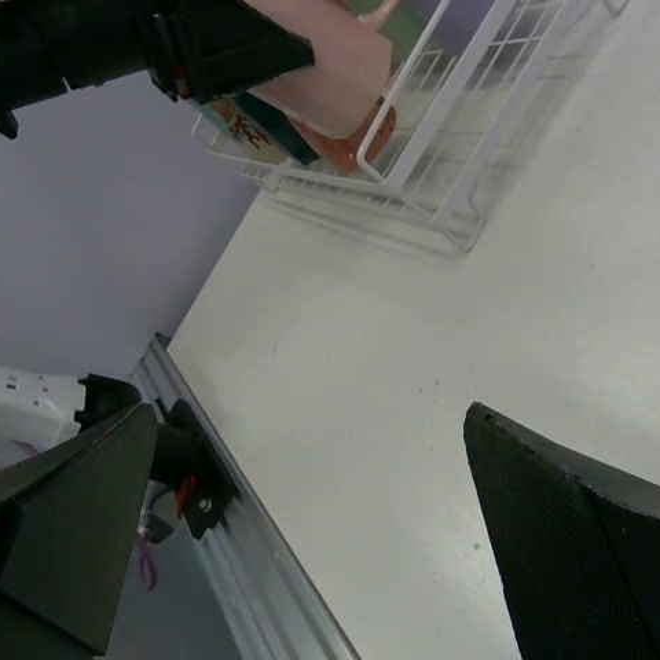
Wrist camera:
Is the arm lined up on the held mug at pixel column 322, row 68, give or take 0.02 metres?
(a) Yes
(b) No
(b) No

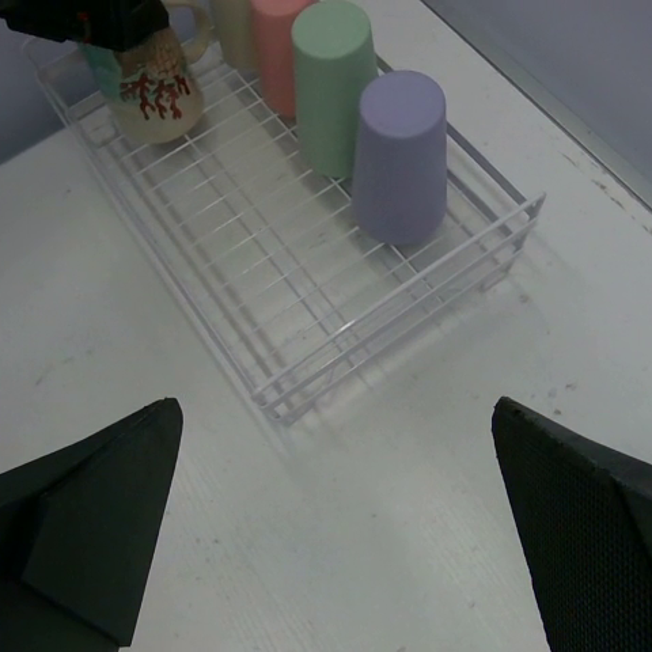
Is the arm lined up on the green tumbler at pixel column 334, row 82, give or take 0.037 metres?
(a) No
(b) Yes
(a) No

